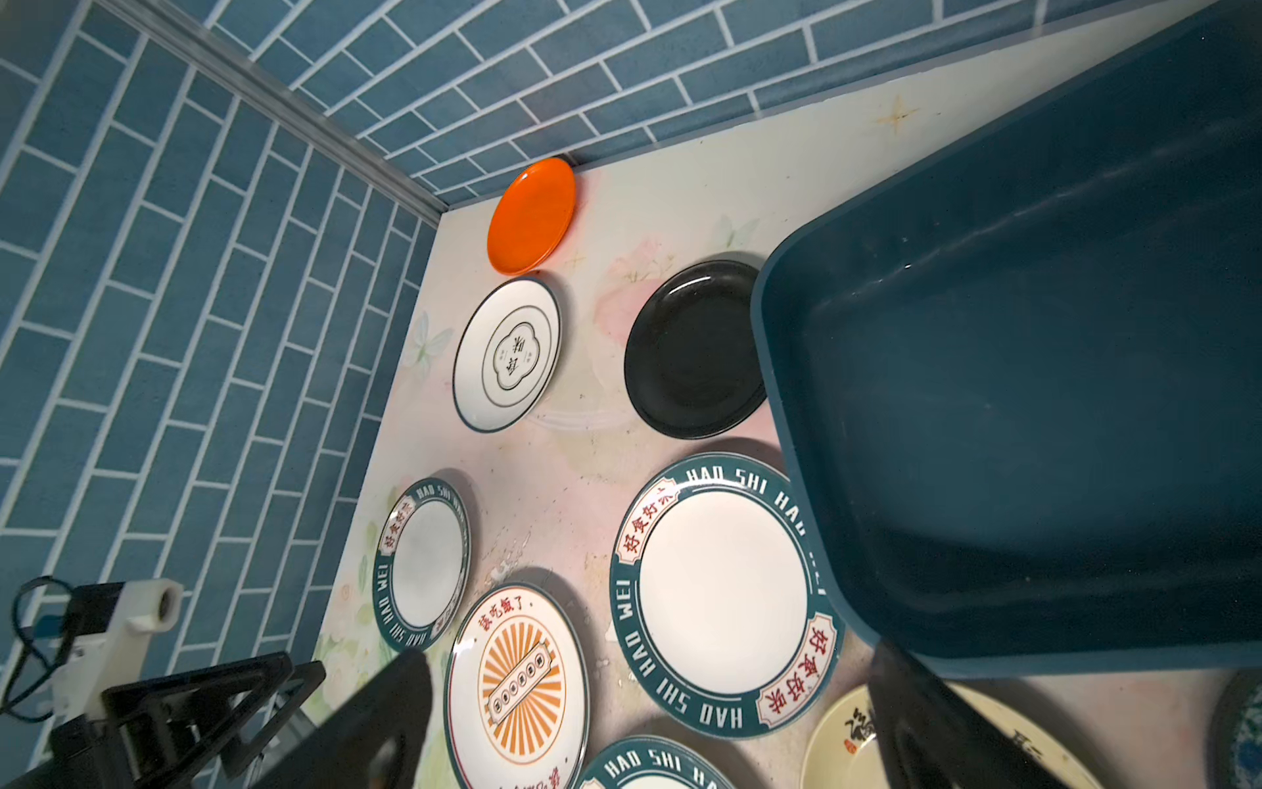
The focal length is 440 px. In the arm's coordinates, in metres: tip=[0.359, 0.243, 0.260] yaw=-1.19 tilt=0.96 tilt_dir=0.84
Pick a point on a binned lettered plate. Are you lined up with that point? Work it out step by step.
Binned lettered plate: at (725, 617)
Where the gripper would land if lowered straight down: (836, 614)
Offset right in the image ≈ -0.079 m
Offset up in the image ≈ -0.004 m
Image right, in the arm's axes = (cos(yaw), sin(yaw)) = (cos(-1.19), sin(-1.19)) = (0.372, -0.928)
Image up, in the arm's axes = (-sin(yaw), cos(yaw)) = (0.928, 0.372)
Move = offset right × image right + offset up × image up = -0.079 × (0.372, -0.928) + (-0.004) × (0.928, 0.372) = (-0.033, 0.072) m
New position = tip + move = (0.359, 0.243) + (-0.033, 0.072) = (0.326, 0.315) m
Distance to move = √((-0.033)² + 0.072²) = 0.079 m
Lined up (within 0.02 m)? 0.079 ≥ 0.02, so no
